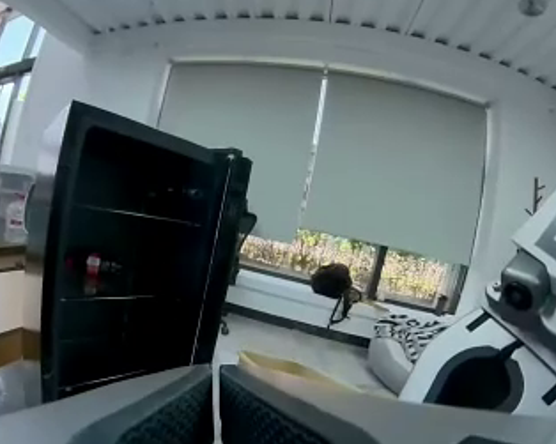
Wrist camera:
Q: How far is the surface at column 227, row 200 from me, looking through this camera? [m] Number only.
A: 0.57
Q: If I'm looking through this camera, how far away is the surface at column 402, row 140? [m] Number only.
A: 2.49
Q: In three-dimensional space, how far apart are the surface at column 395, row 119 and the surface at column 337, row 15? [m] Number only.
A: 1.10
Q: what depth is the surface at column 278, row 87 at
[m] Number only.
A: 2.53
